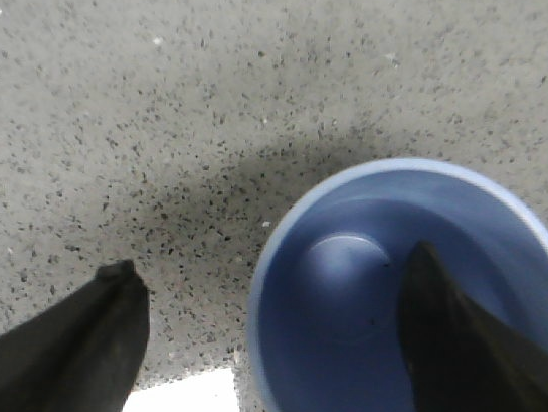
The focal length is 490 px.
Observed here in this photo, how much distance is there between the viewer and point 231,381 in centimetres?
21.9

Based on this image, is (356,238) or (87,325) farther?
(356,238)

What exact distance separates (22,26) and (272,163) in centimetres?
13.5

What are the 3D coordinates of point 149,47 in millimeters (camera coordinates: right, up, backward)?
(-59, 75, -234)

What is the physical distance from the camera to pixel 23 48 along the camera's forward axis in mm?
233

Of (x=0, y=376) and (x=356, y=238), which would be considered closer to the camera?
(x=0, y=376)

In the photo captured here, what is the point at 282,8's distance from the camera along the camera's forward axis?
0.236 meters

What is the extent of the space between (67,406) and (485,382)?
0.066 metres

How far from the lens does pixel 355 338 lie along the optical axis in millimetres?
219

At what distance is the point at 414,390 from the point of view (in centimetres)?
10.7

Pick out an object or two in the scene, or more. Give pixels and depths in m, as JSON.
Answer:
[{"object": "cup", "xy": [365, 304], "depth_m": 0.221}]

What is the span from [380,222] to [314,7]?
112 mm

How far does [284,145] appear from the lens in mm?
229

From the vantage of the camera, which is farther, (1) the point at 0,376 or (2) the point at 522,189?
(2) the point at 522,189

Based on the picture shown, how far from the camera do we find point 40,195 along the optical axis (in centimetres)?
22.6

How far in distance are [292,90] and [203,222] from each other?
0.075 metres

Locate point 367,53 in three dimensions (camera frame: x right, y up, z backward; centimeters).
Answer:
(4.5, 7.3, -23.4)

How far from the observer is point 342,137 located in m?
0.230
